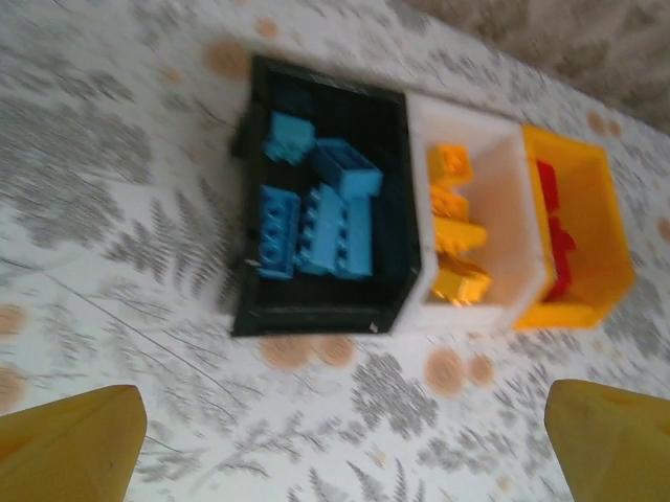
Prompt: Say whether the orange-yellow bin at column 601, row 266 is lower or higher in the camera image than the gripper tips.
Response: higher

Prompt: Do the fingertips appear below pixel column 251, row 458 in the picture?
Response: no

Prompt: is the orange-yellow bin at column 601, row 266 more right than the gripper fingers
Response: yes

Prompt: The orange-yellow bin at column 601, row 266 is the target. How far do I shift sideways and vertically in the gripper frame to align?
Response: right by 0.257 m / down by 0.115 m

